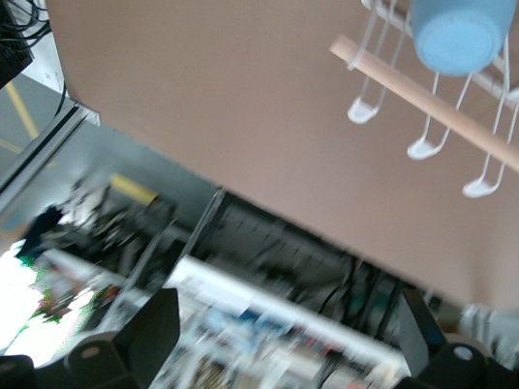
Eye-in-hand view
### how much sideways and how much vertical for the gripper to target the wooden rod at column 371, row 65
50 mm right and 125 mm up.

### Give the along-axis distance from the fingertip plane to the wooden rod at column 371, row 65.
Roughly 100 mm.

